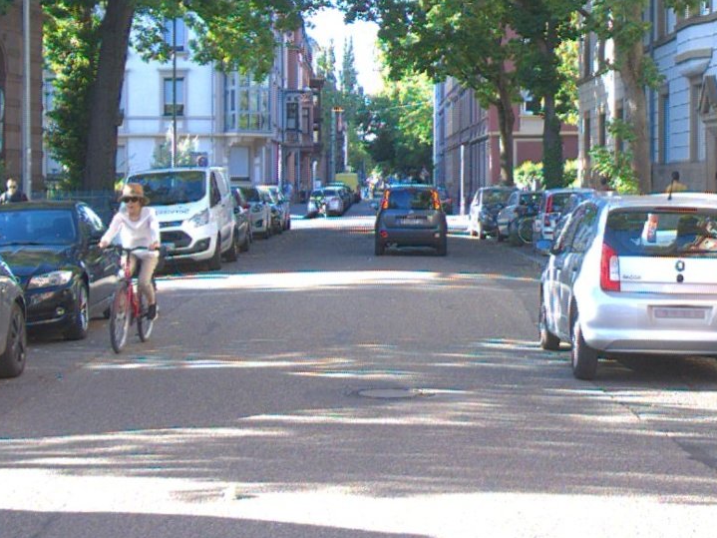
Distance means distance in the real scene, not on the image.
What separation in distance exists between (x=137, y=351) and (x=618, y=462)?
7630mm

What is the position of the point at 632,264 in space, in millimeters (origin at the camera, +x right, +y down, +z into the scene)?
(2234, -32, 13016)

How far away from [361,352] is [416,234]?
795 inches

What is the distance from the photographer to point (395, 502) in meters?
8.04

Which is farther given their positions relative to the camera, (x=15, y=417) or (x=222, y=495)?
(x=15, y=417)

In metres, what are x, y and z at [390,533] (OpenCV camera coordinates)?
(0.15, 1.12, 7.24)

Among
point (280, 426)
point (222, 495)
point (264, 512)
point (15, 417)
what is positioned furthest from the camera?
point (15, 417)

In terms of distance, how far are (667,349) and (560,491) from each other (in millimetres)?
4777

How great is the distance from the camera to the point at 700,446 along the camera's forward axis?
32.2ft

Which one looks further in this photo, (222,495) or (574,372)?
(574,372)

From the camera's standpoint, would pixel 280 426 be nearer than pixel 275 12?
Yes

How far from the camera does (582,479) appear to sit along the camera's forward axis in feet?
28.4

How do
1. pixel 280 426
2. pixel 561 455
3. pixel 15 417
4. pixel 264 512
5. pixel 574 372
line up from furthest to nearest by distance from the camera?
pixel 574 372, pixel 15 417, pixel 280 426, pixel 561 455, pixel 264 512

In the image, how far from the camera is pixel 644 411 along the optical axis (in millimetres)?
11386

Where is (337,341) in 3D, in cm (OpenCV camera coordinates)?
(-19, 68, 1602)

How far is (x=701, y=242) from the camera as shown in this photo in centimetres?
1302

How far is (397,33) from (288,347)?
44452mm

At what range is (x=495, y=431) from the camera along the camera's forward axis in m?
10.3

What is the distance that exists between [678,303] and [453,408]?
2523 mm

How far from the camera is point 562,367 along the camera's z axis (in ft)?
45.8

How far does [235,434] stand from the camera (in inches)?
406

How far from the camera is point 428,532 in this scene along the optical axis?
731 centimetres

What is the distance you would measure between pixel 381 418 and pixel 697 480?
110 inches
